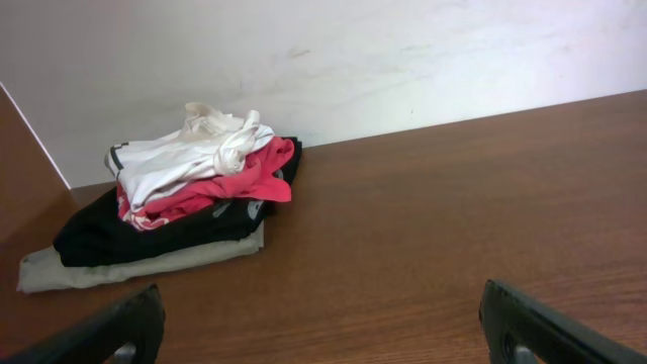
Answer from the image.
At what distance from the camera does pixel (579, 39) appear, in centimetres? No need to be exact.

55 centimetres

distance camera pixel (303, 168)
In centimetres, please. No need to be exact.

56 centimetres

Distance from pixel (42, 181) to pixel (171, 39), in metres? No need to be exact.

0.38 metres

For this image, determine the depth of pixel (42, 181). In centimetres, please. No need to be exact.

63 centimetres

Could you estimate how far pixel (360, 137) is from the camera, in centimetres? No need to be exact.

63 centimetres

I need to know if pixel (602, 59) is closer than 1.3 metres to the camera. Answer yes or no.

Yes

